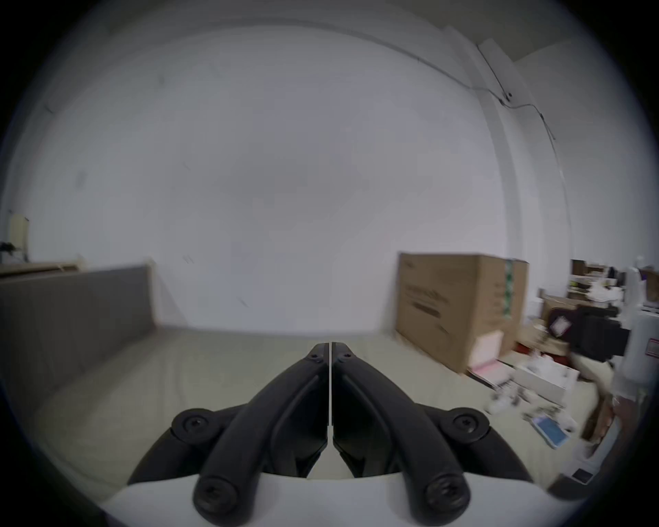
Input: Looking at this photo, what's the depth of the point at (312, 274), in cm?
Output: 108.6
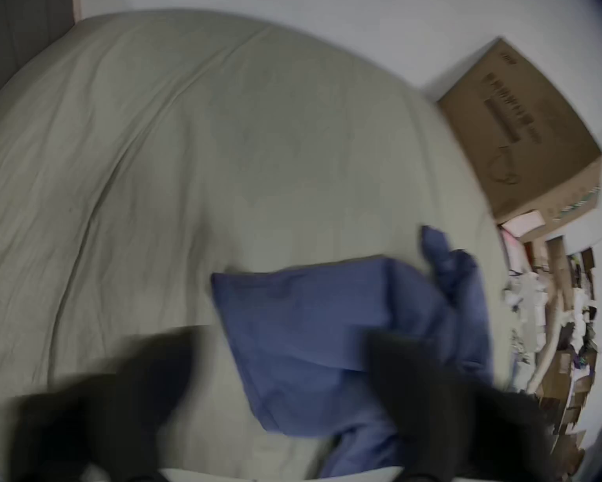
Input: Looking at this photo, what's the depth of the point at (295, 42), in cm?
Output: 43.5
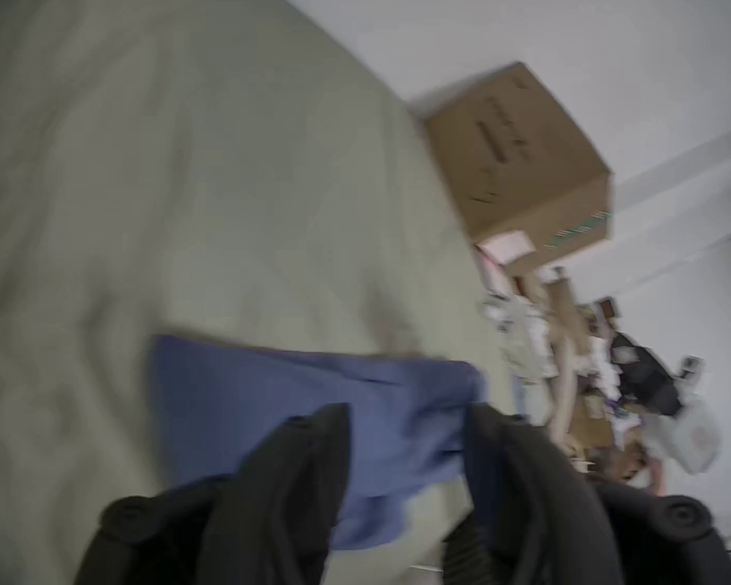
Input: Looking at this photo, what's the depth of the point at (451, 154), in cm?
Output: 98.2
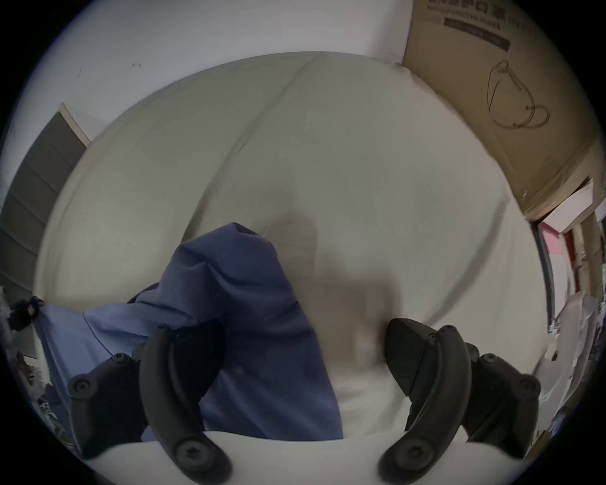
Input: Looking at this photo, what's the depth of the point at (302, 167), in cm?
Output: 11.9
